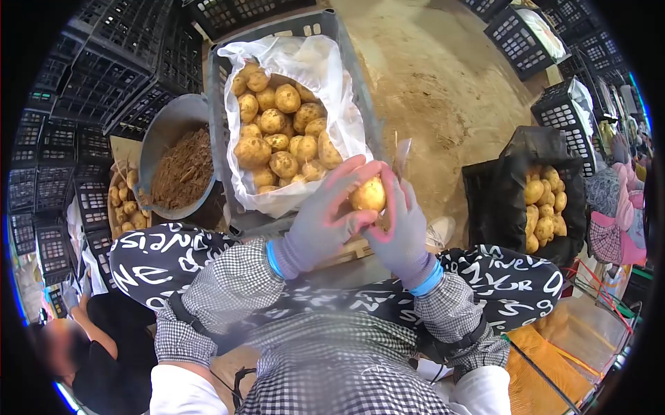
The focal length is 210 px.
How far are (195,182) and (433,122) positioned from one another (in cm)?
83.3

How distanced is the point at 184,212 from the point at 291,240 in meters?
0.50

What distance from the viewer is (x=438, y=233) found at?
61.7 centimetres

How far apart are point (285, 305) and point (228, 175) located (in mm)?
282

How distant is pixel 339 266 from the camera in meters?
0.49

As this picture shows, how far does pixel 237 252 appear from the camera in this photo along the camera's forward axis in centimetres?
24.5

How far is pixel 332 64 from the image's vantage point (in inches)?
15.59

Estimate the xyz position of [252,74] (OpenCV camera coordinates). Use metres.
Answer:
(-0.212, -0.349, 0.427)

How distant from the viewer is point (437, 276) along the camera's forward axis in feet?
0.89

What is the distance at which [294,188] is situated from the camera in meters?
0.39

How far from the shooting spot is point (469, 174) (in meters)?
0.64

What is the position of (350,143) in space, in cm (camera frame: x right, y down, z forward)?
(2.7, -13.0, 39.3)

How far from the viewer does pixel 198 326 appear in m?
0.22

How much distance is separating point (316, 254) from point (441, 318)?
198 millimetres

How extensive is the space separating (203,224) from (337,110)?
0.65 metres

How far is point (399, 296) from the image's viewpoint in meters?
0.37

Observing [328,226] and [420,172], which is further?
[420,172]

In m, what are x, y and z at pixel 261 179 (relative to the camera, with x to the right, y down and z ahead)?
(-0.191, -0.082, 0.517)

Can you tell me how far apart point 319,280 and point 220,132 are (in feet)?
1.35

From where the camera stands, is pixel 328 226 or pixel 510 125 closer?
pixel 328 226
